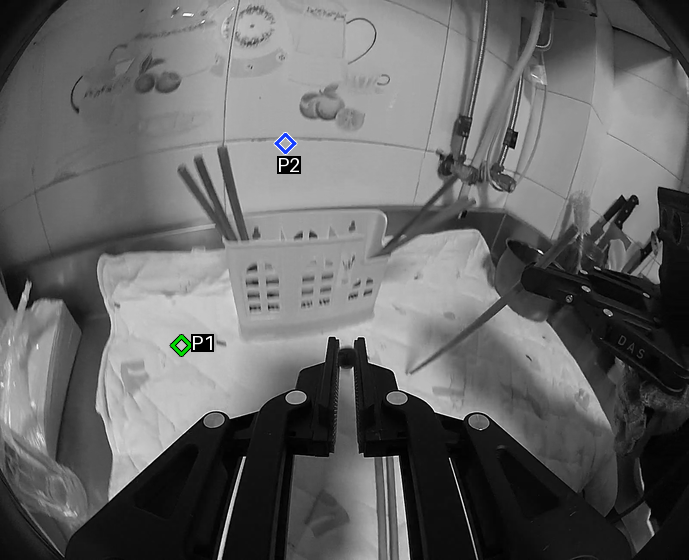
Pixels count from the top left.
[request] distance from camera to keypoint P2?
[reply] Around 12.7 in
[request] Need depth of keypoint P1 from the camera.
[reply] Around 11.2 in
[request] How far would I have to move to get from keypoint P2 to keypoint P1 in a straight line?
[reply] Around 11.8 in
